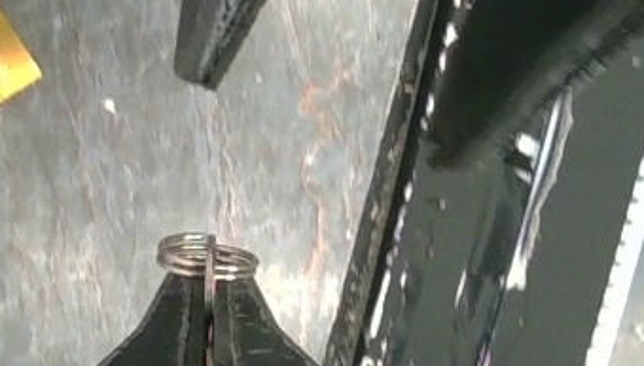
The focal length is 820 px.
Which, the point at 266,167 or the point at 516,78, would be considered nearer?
the point at 516,78

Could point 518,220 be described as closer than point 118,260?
No

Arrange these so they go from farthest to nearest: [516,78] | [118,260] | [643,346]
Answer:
[643,346] > [118,260] > [516,78]

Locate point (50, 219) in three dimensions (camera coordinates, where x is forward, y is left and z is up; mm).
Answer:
(347, 119, -16)

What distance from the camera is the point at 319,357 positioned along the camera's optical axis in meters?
0.393

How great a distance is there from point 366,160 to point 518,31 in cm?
26.8

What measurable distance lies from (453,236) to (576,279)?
0.069 meters

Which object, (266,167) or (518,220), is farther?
(518,220)

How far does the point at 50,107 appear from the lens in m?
0.340

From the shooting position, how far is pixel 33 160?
341 millimetres

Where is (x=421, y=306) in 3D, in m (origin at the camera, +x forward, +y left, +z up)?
(0.402, -0.046, -0.059)

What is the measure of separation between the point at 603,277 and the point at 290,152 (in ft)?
0.561

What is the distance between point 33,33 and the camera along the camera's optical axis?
0.333 m

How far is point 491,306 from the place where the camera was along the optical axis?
0.411 metres

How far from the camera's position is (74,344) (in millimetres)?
359

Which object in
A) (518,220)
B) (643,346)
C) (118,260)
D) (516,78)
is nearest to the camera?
(516,78)

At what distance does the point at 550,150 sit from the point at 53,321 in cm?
24.3

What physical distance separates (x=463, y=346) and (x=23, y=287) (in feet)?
0.689

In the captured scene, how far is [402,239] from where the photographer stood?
394 mm

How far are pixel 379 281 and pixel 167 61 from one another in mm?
143

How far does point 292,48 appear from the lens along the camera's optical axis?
0.364 metres

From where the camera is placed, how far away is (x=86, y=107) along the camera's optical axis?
34.4 centimetres

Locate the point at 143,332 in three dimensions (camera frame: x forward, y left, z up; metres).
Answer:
(0.097, 0.022, -0.018)
